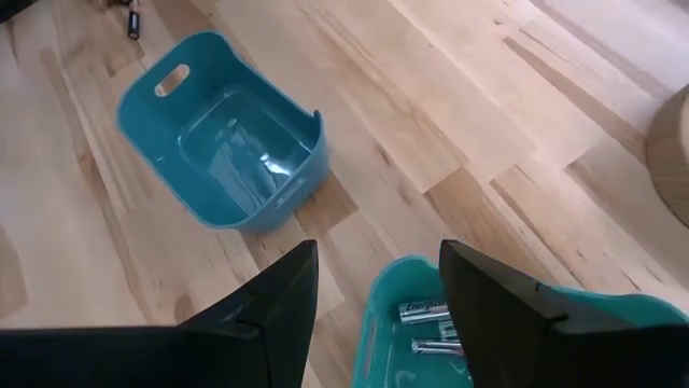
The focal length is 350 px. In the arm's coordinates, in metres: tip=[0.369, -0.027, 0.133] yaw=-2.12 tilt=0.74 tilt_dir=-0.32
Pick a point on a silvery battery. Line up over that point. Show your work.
Silvery battery: at (422, 312)
Spot straight below the gripper: (406, 286)
Error right in the image ~ 0.008 m
Error up in the image ~ -0.013 m
Image right, in the arm's axes = (cos(yaw), sin(yaw)) = (cos(-2.12), sin(-2.12)) = (-0.522, -0.853)
Image up, in the arm's axes = (-sin(yaw), cos(yaw)) = (0.853, -0.522)
Move = error right * image right + error up * image up = 0.008 * (-0.522, -0.853) + (-0.013) * (0.853, -0.522) = (-0.015, 0.000) m
Goal = tip + move = (0.369, -0.027) + (-0.015, 0.000) = (0.354, -0.027) m
Length of the move = sqrt((-0.015)**2 + 0.000**2) = 0.015 m
Lined up already (within 0.02 m)? 0.015 < 0.02, so yes
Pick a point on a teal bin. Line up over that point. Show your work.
Teal bin: at (228, 140)
Spot straight below the gripper: (406, 286)
Error right in the image ~ -0.147 m
Error up in the image ~ 0.128 m
Image right, in the arm's axes = (cos(yaw), sin(yaw)) = (cos(-2.12), sin(-2.12)) = (-0.522, -0.853)
Image up, in the arm's axes = (-sin(yaw), cos(yaw)) = (0.853, -0.522)
Move = error right * image right + error up * image up = -0.147 * (-0.522, -0.853) + 0.128 * (0.853, -0.522) = (0.186, 0.059) m
Goal = tip + move = (0.369, -0.027) + (0.186, 0.059) = (0.555, 0.032) m
Length of the move = sqrt(0.186**2 + 0.059**2) = 0.195 m
Lined up already (within 0.02 m)? 0.195 >= 0.02, so no
